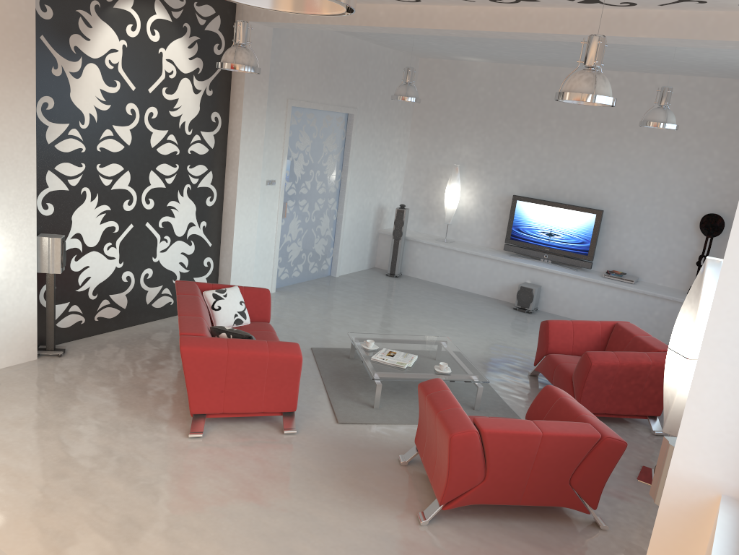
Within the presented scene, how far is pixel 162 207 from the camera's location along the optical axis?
6.81m

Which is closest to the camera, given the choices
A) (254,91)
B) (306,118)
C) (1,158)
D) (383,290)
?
(1,158)

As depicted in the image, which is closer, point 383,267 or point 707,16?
point 707,16

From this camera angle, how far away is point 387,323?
26.3 ft

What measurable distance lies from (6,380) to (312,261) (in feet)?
15.9

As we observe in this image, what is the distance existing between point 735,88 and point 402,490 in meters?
7.13

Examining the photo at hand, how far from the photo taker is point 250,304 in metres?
6.28

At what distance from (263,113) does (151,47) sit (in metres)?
1.57

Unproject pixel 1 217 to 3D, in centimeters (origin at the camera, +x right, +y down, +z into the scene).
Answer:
(-299, -49, 520)

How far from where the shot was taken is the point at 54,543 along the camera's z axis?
351 cm

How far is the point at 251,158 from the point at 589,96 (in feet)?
14.8

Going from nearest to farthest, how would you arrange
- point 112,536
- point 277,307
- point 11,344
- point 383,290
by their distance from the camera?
point 112,536 → point 11,344 → point 277,307 → point 383,290

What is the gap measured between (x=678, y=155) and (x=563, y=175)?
158 cm

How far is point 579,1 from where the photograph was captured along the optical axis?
4.92 meters

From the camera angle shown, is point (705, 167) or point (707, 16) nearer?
point (707, 16)

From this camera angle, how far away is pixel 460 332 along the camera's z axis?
26.2 ft

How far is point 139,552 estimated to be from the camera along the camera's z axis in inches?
138

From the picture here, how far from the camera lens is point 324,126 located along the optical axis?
900 cm

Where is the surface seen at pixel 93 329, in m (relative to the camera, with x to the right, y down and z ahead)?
(-2.77, 0.53, 6.43)

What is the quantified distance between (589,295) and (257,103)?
17.2 ft

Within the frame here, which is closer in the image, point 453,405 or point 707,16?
point 453,405

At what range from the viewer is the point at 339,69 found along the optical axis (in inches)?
348

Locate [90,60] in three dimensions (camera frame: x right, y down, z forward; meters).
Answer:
(-2.50, -1.95, 5.74)
